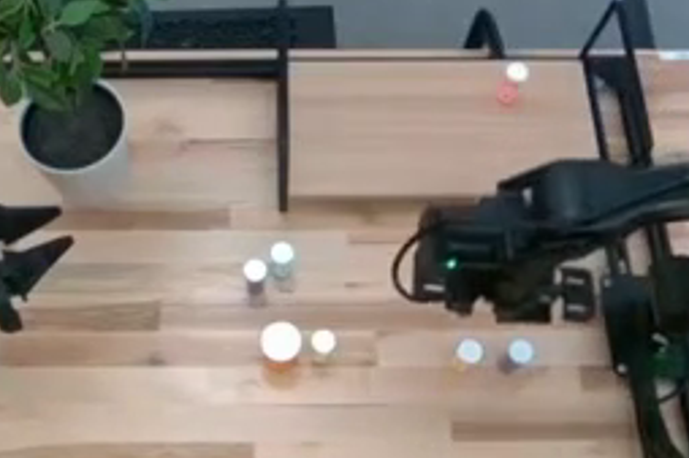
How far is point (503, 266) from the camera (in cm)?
80.9
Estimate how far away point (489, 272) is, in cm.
83.7
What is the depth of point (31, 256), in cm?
87.8
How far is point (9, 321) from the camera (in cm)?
84.0
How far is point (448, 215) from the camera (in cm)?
75.0
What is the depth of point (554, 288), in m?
0.866
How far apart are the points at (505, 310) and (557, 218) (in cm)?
25.5
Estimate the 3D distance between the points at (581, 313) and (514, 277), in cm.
10.2
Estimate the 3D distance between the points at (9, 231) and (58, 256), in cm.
7.0
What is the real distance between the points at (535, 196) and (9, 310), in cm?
49.5
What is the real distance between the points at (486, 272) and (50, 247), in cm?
44.0
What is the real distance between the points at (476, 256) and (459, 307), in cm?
13.1
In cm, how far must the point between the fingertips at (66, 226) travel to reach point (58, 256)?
3.6
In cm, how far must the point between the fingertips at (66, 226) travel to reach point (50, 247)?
3.9
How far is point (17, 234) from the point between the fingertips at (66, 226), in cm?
5.9
